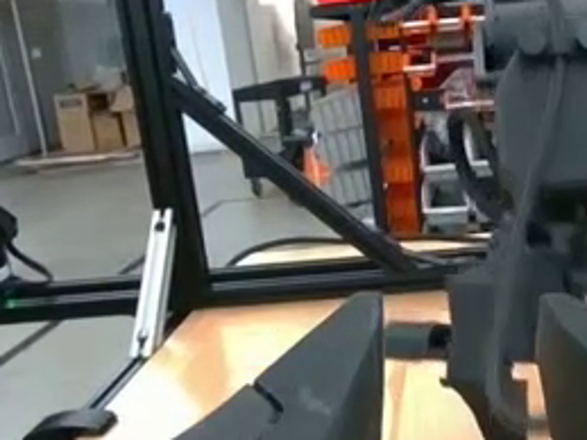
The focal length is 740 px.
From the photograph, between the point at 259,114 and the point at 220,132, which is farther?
the point at 259,114

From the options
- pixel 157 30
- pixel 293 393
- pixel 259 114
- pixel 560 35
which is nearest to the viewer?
pixel 293 393

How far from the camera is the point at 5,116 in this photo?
18.390ft

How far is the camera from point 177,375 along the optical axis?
0.619 m

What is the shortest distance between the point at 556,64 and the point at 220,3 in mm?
5258

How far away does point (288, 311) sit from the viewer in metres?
0.715

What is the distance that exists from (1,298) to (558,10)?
2.280 ft

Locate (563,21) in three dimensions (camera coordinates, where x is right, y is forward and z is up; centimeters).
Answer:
(11.4, 29.2, 8.4)

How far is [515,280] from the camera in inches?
11.90

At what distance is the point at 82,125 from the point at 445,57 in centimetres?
361.8

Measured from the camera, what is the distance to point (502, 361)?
1.004 feet

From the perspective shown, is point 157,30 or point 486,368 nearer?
point 486,368

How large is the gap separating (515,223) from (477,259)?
439 mm

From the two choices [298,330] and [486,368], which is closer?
[486,368]

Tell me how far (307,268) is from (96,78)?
16.574ft

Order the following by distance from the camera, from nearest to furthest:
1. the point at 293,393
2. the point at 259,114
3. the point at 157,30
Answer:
the point at 293,393
the point at 157,30
the point at 259,114

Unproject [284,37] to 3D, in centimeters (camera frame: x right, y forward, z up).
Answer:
(-5.0, 528.4, 132.1)

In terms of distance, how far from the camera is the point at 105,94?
544.9 centimetres

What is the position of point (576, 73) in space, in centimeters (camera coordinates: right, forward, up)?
(11.9, 29.0, 6.1)

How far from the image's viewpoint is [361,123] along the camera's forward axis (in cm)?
265.1

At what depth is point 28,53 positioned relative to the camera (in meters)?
5.519

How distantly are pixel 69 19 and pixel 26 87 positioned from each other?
23.33 inches

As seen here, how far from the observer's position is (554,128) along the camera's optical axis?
289mm
